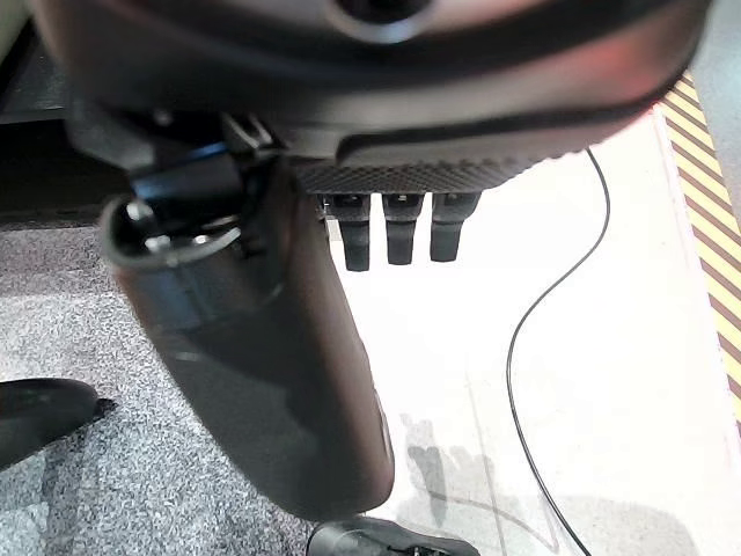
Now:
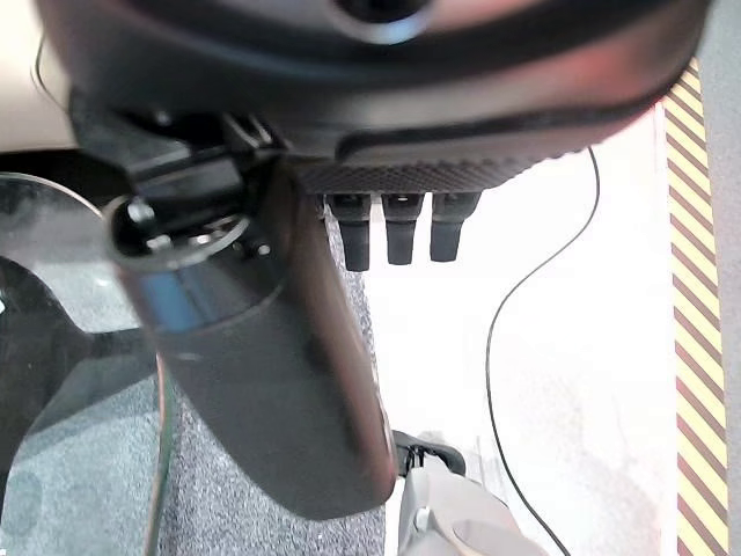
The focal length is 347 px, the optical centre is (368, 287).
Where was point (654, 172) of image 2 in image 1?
[666, 181]
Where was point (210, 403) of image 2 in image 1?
on the gripper
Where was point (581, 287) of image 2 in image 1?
[608, 309]
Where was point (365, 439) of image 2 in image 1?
on the gripper
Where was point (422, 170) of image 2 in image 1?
on the gripper
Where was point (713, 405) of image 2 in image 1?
out of view
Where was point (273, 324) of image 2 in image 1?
on the gripper
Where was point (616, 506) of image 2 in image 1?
out of view
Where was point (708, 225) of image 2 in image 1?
[737, 236]
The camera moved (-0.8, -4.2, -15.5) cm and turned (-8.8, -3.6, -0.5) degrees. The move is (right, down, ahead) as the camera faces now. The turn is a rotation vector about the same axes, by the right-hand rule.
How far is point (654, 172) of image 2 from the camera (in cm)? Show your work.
Same point in image 1: (666, 181)
Lens distortion: small
With the camera's turn undone = (666, 181) rotated by (8.8, 3.6, 0.5) degrees = (729, 114)
Shift in x = 729 - 654 = 75 px
Pixels from centre = 729 - 368 = 361 px
Depth = (focal length · move right - pixels from centre · move ahead) / shift = (347 · (-0.8) - 361 · (-15.5)) / 75 = (-277.6 - (-5595.5)) / 75 = 5317.9 / 75 = 70.9 cm
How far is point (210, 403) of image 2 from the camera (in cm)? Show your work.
Same point in image 1: it moves with the camera, so can't triangulate
Depth ≈ 6.2 cm
